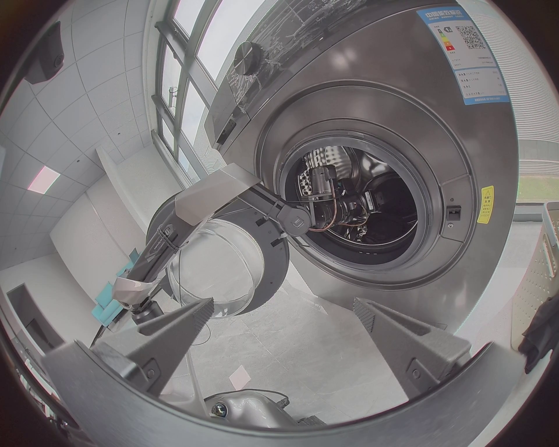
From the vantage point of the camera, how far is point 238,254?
0.372m

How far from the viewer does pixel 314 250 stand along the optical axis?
44.9 centimetres

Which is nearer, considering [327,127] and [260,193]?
[327,127]

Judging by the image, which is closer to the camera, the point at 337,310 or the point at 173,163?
the point at 337,310

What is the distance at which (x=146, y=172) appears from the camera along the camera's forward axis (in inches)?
108.28

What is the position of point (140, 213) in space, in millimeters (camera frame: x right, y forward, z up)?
(-3086, 2607, 210)

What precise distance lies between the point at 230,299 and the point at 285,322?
340 millimetres

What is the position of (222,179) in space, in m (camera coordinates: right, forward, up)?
(-0.097, 0.244, 0.074)

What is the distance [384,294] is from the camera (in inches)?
12.87

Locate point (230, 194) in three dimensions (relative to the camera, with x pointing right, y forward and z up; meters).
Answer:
(-0.083, 0.248, 0.049)

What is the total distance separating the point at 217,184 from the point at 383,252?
0.401m

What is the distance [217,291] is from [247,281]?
110 millimetres

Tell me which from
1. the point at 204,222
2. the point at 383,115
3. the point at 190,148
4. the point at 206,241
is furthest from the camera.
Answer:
the point at 190,148

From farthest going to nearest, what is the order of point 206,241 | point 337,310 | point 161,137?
point 161,137
point 337,310
point 206,241

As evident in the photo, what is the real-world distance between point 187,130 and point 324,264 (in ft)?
8.891

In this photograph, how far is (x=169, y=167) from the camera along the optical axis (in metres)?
3.103

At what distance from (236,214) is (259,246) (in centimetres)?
11.3

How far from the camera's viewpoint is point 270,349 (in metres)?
0.558

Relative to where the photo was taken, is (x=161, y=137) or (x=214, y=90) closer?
(x=214, y=90)

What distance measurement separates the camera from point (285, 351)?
0.524 m

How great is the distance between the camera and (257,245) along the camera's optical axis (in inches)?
17.06

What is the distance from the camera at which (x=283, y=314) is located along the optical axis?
701mm

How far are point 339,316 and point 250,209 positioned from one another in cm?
55.7
